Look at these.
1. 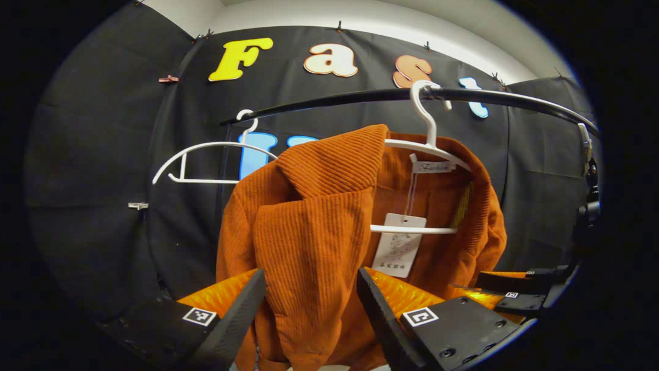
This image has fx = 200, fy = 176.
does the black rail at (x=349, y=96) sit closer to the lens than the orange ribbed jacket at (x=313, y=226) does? Nope
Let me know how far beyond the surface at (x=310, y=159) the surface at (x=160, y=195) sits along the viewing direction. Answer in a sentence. From the viewpoint, the surface at (x=160, y=195) is farther than the surface at (x=310, y=159) by approximately 0.554 m.
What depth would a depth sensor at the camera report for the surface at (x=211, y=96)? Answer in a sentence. The distance from the camera to the surface at (x=211, y=96) is 0.705 m.
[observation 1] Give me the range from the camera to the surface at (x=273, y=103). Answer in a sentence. The z-distance from the camera to the surface at (x=273, y=103) is 0.721 m.
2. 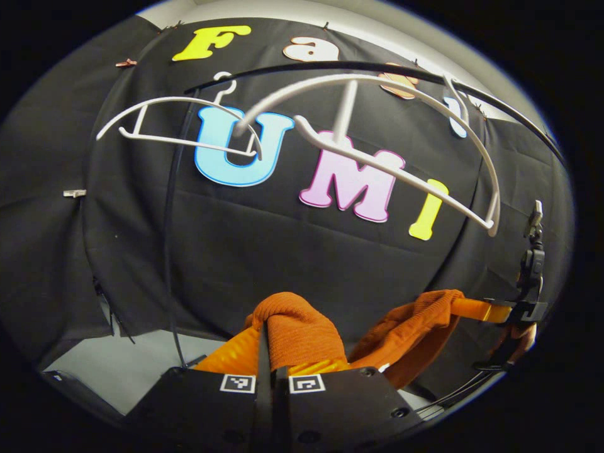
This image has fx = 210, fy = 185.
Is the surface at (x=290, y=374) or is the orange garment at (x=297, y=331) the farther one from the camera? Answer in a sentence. Of the pair the surface at (x=290, y=374) and the orange garment at (x=297, y=331), the one farther out is the orange garment at (x=297, y=331).
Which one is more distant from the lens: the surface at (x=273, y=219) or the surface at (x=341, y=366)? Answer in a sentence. Between the surface at (x=341, y=366) and the surface at (x=273, y=219), the one that lies farther from the camera is the surface at (x=273, y=219).
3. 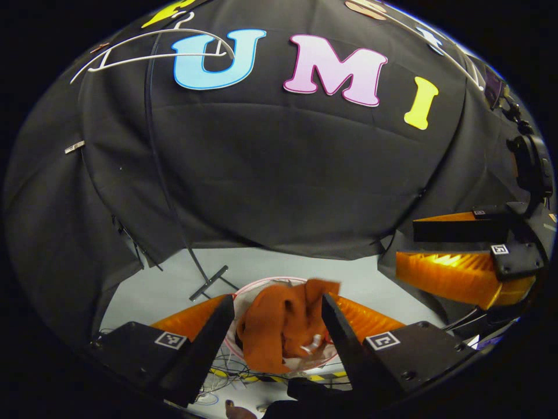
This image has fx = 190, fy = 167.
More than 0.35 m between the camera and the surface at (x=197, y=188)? Yep
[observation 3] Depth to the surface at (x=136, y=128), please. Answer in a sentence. The z-distance from the camera to the surface at (x=136, y=128) is 0.528 m.
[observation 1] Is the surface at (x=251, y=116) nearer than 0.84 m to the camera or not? Yep
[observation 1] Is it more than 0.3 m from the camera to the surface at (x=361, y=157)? Nope
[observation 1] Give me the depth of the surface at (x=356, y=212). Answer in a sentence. The surface at (x=356, y=212) has a depth from the camera of 0.154 m.
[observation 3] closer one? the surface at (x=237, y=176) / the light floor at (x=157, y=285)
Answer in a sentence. For the surface at (x=237, y=176) versus the light floor at (x=157, y=285), closer to the camera is the surface at (x=237, y=176).
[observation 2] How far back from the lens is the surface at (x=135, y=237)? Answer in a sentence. The surface at (x=135, y=237) lies at roughly 0.646 m from the camera.
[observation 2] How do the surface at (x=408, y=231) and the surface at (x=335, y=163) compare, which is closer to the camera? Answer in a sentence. Between the surface at (x=335, y=163) and the surface at (x=408, y=231), the nearer to the camera turns out to be the surface at (x=335, y=163).
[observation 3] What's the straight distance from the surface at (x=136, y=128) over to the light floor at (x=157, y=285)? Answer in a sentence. The vector from the surface at (x=136, y=128) to the light floor at (x=157, y=285) has a length of 1.081 m.
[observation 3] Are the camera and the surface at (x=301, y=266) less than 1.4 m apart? Yep
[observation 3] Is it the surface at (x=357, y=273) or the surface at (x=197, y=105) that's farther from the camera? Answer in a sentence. Depth comparison of the surface at (x=357, y=273) and the surface at (x=197, y=105): the farther is the surface at (x=357, y=273).
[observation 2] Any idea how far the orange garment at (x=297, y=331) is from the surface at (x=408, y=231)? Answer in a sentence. The real-world distance between the orange garment at (x=297, y=331) and the surface at (x=408, y=231) is approximately 0.786 m.
